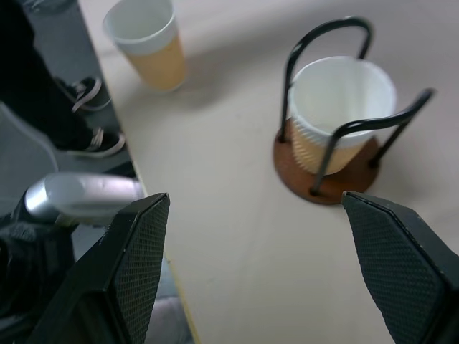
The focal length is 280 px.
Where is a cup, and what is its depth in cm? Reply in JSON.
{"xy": [140, 26], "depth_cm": 30.9}
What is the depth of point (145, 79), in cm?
33.1
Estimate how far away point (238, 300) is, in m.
0.250
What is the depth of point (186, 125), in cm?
32.6
